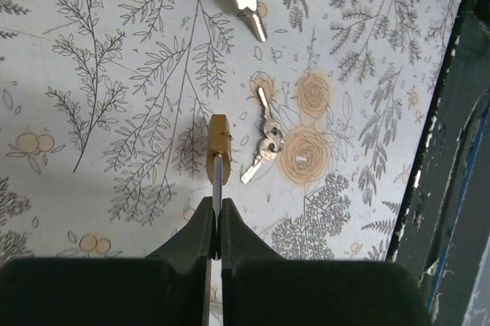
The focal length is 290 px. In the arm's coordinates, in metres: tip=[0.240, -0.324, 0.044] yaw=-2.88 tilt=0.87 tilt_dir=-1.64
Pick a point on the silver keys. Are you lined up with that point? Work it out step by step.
Silver keys: at (264, 145)
Spot straight below the gripper: (199, 193)
Gap right in the image: about 0.042 m
Gap up in the image: about 0.029 m
Image right, in the arm's axes = (cos(yaw), sin(yaw)) = (cos(-2.88), sin(-2.88)) = (-0.966, -0.259)
Image up, in the arm's axes = (-sin(yaw), cos(yaw)) = (0.259, -0.966)
Move = gap right * image right + gap up * image up = 0.042 * (-0.966, -0.259) + 0.029 * (0.259, -0.966) = (-0.033, -0.039) m
Goal = tip + move = (0.240, -0.324) + (-0.033, -0.039) = (0.207, -0.363) m
Distance to move = sqrt((-0.033)^2 + (-0.039)^2) = 0.051 m
Lined up (within 0.02 m)? 0.051 >= 0.02, so no
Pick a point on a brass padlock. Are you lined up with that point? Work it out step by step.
Brass padlock: at (218, 145)
Spot straight below the gripper: (199, 193)
Gap right in the image: about -0.002 m
Gap up in the image: about 0.028 m
Image right, in the arm's axes = (cos(yaw), sin(yaw)) = (cos(-2.88), sin(-2.88)) = (-0.966, -0.259)
Image up, in the arm's axes = (-sin(yaw), cos(yaw)) = (0.259, -0.966)
Move = gap right * image right + gap up * image up = -0.002 * (-0.966, -0.259) + 0.028 * (0.259, -0.966) = (0.009, -0.027) m
Goal = tip + move = (0.240, -0.324) + (0.009, -0.027) = (0.249, -0.351) m
Distance to move = sqrt(0.009^2 + (-0.027)^2) = 0.028 m
Lined up (within 0.02 m)? 0.028 >= 0.02, so no
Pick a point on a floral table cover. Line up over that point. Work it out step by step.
Floral table cover: at (69, 170)
Spot straight below the gripper: (199, 193)
Gap right in the image: about -0.071 m
Gap up in the image: about 0.016 m
Image right, in the arm's axes = (cos(yaw), sin(yaw)) = (cos(-2.88), sin(-2.88)) = (-0.966, -0.259)
Image up, in the arm's axes = (-sin(yaw), cos(yaw)) = (0.259, -0.966)
Move = gap right * image right + gap up * image up = -0.071 * (-0.966, -0.259) + 0.016 * (0.259, -0.966) = (0.073, 0.003) m
Goal = tip + move = (0.240, -0.324) + (0.073, 0.003) = (0.313, -0.321) m
Distance to move = sqrt(0.073^2 + 0.003^2) = 0.073 m
Lined up before moving (within 0.02 m)? 0.073 >= 0.02, so no
